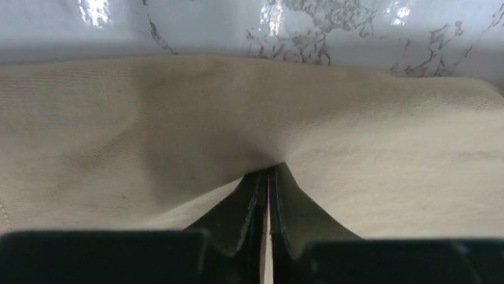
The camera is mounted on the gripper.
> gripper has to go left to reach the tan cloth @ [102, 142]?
yes
